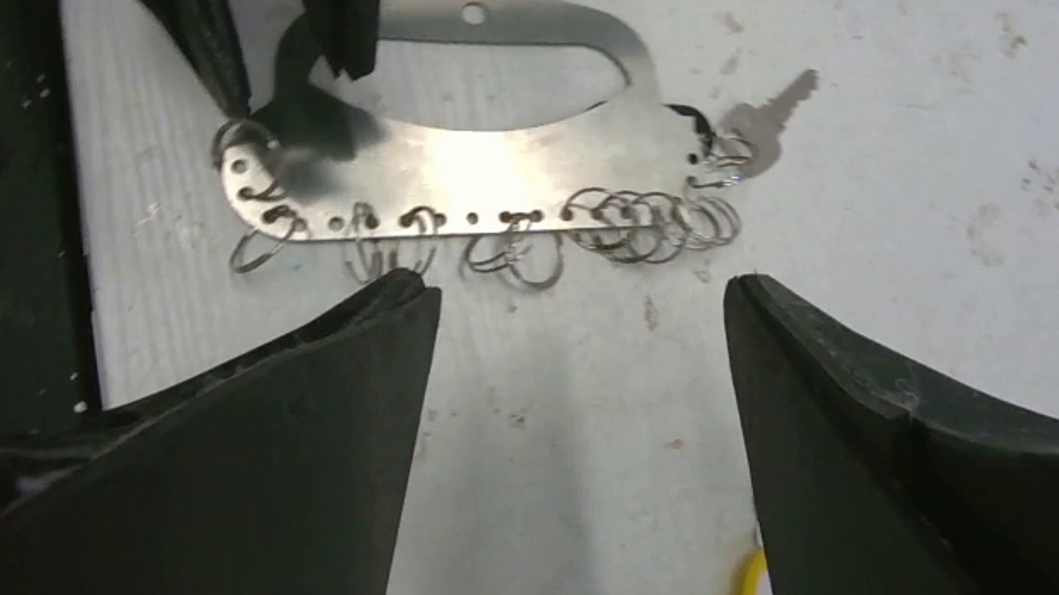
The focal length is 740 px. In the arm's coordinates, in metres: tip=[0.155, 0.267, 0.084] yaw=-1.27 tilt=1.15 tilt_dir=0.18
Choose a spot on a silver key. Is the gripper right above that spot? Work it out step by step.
Silver key: pixel (755, 121)
Where the gripper would land: (507, 322)
Error right in the image ≈ 0.089 m
Error up in the image ≈ 0.075 m
Image right, in the arm's axes = (cos(yaw), sin(yaw)) = (cos(-1.27), sin(-1.27)) = (0.296, -0.955)
Image up, in the arm's axes = (-sin(yaw), cos(yaw)) = (0.955, 0.296)
Move = error right * image right + error up * image up = 0.089 * (0.296, -0.955) + 0.075 * (0.955, 0.296) = (0.098, -0.063) m
Goal = tip + move = (0.155, 0.267) + (0.098, -0.063) = (0.253, 0.204) m
Length of the move = sqrt(0.098^2 + (-0.063)^2) = 0.117 m
Lined up (within 0.02 m)? 0.117 >= 0.02, so no
